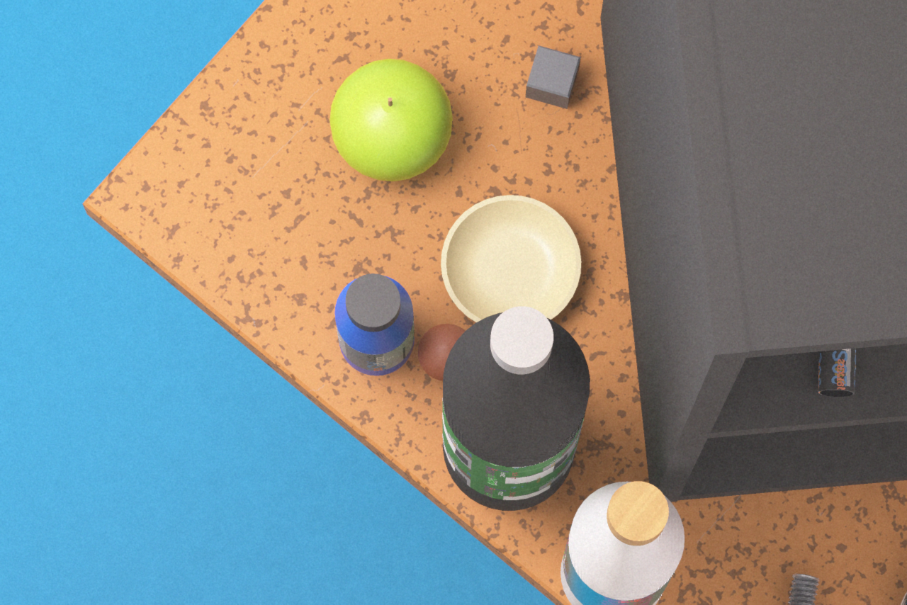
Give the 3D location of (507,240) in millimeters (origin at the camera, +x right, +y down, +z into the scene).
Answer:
(31, -36, 1793)

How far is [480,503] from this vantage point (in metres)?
1.759

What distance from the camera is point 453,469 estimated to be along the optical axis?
172.5 cm

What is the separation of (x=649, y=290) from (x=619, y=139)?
140 millimetres

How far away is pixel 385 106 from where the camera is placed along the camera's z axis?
5.733ft

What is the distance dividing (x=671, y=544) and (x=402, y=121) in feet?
1.005

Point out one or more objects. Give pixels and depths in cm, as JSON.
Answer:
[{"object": "bowl", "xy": [510, 258], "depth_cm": 179.1}]

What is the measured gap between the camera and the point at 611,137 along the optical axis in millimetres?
1811

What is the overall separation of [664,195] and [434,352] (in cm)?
26.8

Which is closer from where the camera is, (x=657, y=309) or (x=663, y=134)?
(x=663, y=134)

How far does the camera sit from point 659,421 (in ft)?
5.457

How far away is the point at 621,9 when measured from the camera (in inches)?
65.91

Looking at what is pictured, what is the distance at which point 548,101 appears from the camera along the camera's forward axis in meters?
1.810

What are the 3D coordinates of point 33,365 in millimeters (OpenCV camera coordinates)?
(-350, 53, 2575)

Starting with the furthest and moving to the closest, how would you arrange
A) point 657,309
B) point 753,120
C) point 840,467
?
1. point 840,467
2. point 657,309
3. point 753,120

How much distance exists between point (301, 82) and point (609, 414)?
26.8 centimetres

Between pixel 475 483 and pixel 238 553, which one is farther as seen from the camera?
pixel 238 553

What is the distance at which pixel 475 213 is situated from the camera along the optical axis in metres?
1.785
